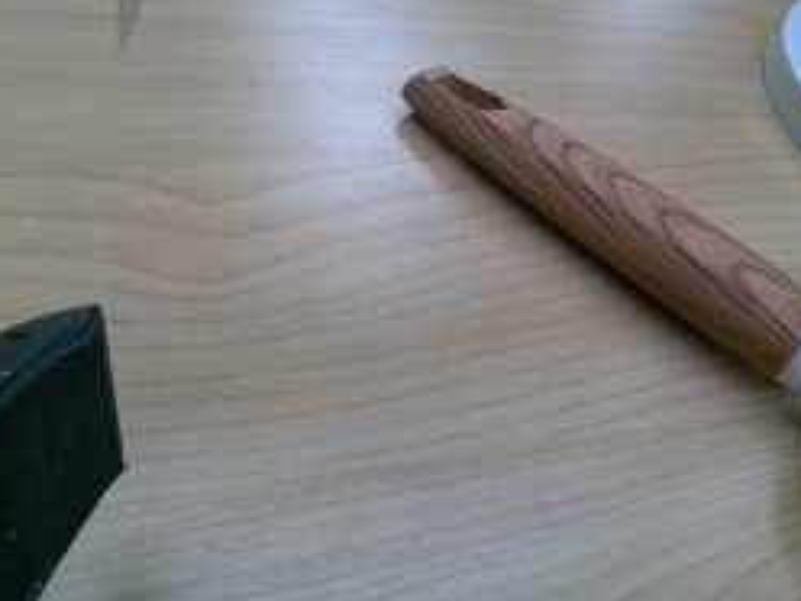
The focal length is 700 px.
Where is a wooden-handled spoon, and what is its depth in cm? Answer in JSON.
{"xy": [621, 224], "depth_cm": 16.0}
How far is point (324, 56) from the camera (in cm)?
21.1
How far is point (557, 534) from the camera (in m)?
0.124
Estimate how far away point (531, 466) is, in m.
0.132
